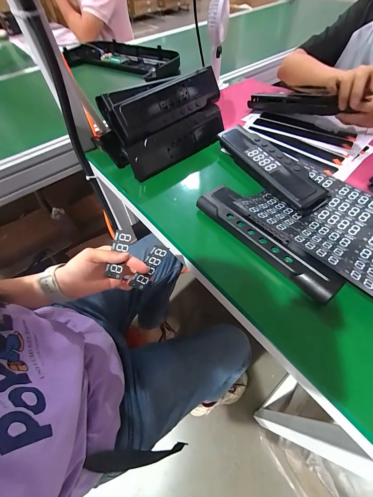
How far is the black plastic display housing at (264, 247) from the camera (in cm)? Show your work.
Edges: (207, 193), (335, 294)
Actual size ≈ 25.3 cm
Size in pixels = √((335 - 207)² + (294 - 193)²) = 163 px
Focal length ≈ 220 px
Depth = focal length · actual size / size in pixels = 220 · 25.3 / 163 = 34.1 cm
